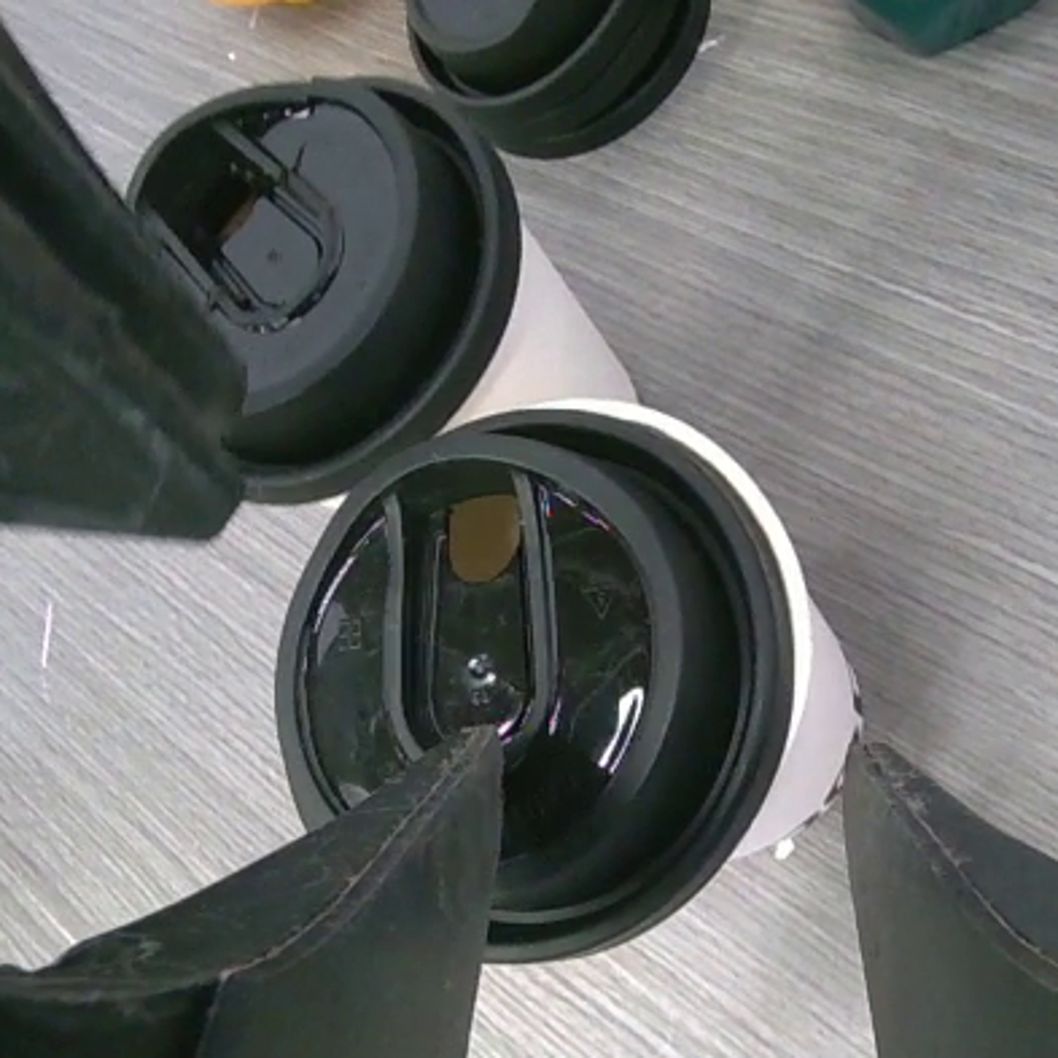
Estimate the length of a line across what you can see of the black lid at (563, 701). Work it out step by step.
Actual size ~ 8.0 cm
Endpoints: (327, 536), (744, 828)
Size in the image = sqrt((744 - 327)**2 + (828 - 536)**2) = 509 px
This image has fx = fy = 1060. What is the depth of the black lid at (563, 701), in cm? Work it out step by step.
Depth = focal length * actual size / size in the image = 1060 * 8.0 / 509 = 16.7 cm
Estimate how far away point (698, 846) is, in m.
0.150
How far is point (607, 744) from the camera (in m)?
0.148
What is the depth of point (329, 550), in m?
0.168
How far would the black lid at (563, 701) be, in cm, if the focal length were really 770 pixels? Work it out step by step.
Depth = focal length * actual size / size in the image = 770 * 8.0 / 509 = 12.1 cm
